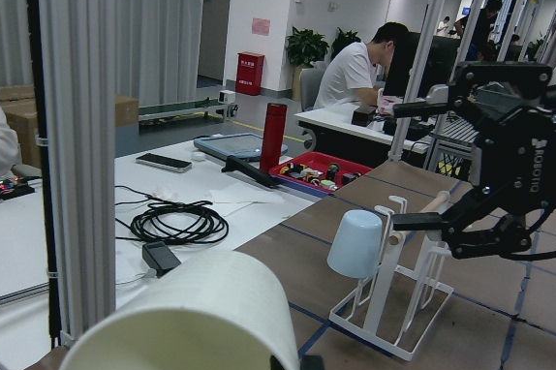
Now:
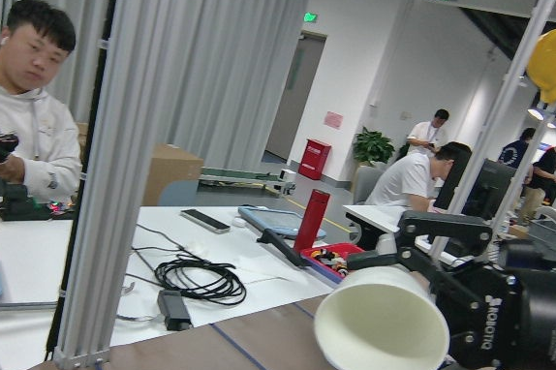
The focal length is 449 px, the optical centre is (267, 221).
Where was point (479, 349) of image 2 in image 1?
moved
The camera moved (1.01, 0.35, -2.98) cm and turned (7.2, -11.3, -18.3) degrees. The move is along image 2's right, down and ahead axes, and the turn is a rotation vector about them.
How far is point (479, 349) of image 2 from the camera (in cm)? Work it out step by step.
Same point in image 1: it moved, so can't triangulate
Estimated depth ≈ 33.3 cm
